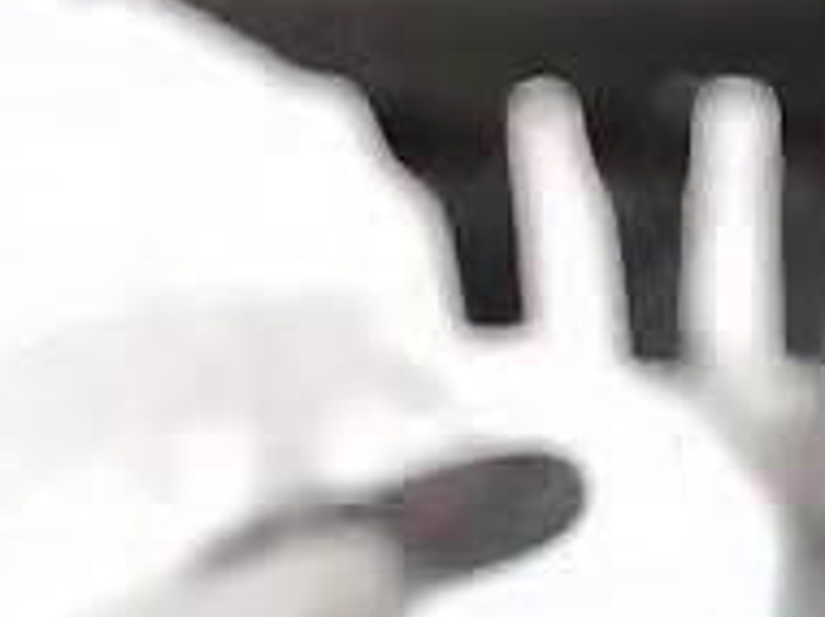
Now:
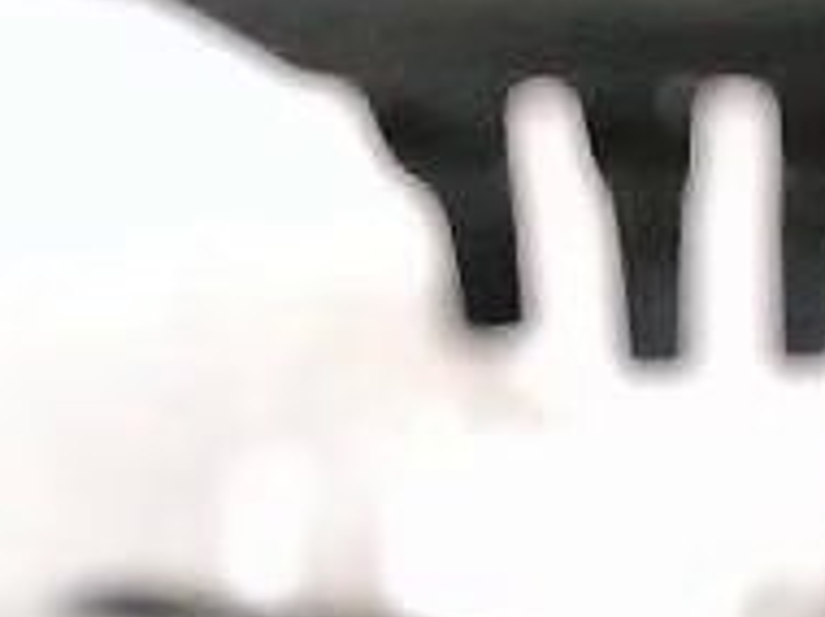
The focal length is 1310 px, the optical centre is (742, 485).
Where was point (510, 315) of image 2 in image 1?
on the gripper
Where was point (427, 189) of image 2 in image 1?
on the gripper
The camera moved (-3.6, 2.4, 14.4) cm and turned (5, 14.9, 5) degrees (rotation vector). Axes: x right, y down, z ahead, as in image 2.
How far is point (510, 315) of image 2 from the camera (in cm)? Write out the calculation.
Match in image 1: it moves with the camera, so can't triangulate
Estimated depth ≈ 17.0 cm
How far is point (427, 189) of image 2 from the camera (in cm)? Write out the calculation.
Match in image 1: it moves with the camera, so can't triangulate
Estimated depth ≈ 14.1 cm
